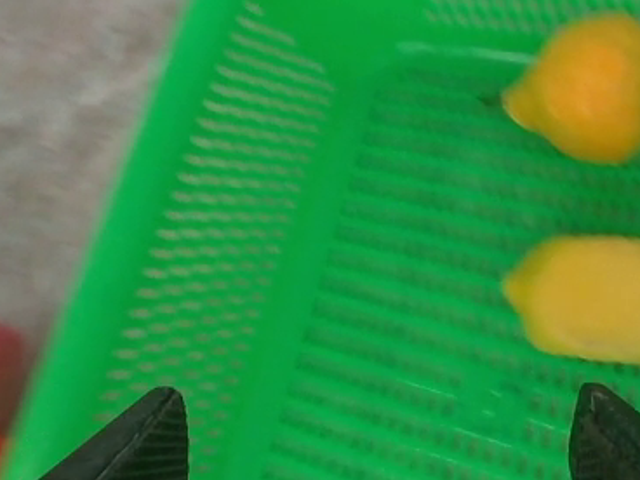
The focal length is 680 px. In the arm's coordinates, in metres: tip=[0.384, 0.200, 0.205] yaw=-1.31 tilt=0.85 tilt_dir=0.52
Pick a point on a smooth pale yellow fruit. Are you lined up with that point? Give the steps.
Smooth pale yellow fruit: at (593, 296)
Spot straight below the gripper: (512, 425)
Gap right in the image ≈ 0.035 m
Gap up in the image ≈ 0.040 m
Image right, in the arm's axes = (cos(yaw), sin(yaw)) = (cos(-1.31), sin(-1.31)) = (0.258, -0.966)
Image up, in the arm's axes = (-sin(yaw), cos(yaw)) = (0.966, 0.258)
Move = gap right × image right + gap up × image up = 0.035 × (0.258, -0.966) + 0.040 × (0.966, 0.258) = (0.048, -0.023) m
Goal = tip + move = (0.384, 0.200) + (0.048, -0.023) = (0.432, 0.177) m
Length of the move = √(0.048² + (-0.023)²) = 0.053 m
Lined up (within 0.02 m)? 0.053 ≥ 0.02, so no
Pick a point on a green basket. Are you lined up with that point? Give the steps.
Green basket: at (327, 204)
Spot straight below the gripper: (512, 425)
Gap right in the image ≈ -0.075 m
Gap up in the image ≈ 0.096 m
Image right, in the arm's axes = (cos(yaw), sin(yaw)) = (cos(-1.31), sin(-1.31)) = (0.258, -0.966)
Image up, in the arm's axes = (-sin(yaw), cos(yaw)) = (0.966, 0.258)
Move = gap right × image right + gap up × image up = -0.075 × (0.258, -0.966) + 0.096 × (0.966, 0.258) = (0.073, 0.097) m
Goal = tip + move = (0.384, 0.200) + (0.073, 0.097) = (0.457, 0.297) m
Length of the move = √(0.073² + 0.097²) = 0.121 m
Lined up (within 0.02 m)? 0.121 ≥ 0.02, so no
